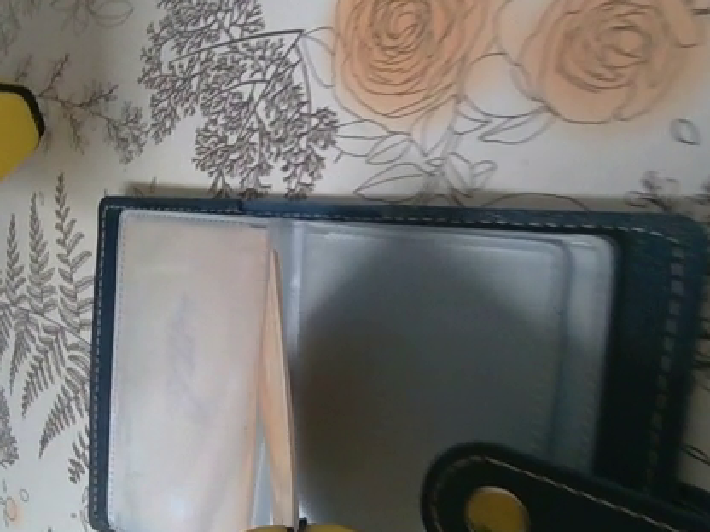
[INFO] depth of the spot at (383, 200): 0.145 metres
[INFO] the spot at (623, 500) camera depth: 0.091 metres
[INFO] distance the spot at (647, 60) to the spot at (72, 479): 0.206 metres
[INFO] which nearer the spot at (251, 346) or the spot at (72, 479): the spot at (251, 346)
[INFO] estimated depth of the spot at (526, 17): 0.128 metres
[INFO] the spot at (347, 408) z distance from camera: 0.145 metres
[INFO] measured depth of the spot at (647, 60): 0.115 metres
